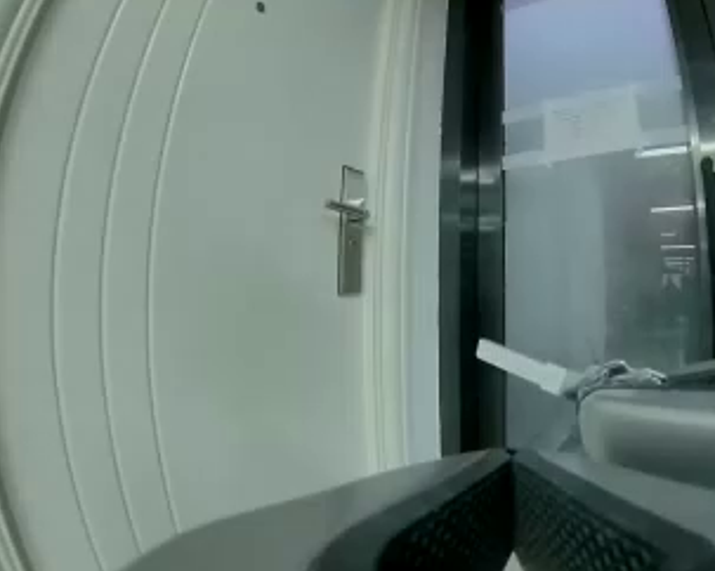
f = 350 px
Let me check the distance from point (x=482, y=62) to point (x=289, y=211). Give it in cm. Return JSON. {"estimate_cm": 96}
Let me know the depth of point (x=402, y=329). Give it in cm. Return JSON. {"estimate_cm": 99}
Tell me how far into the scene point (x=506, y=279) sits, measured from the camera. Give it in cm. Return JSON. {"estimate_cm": 109}
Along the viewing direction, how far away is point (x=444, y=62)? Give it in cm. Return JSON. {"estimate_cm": 117}
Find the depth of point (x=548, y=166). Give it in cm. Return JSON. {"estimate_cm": 98}
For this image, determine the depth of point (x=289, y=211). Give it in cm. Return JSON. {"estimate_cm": 82}
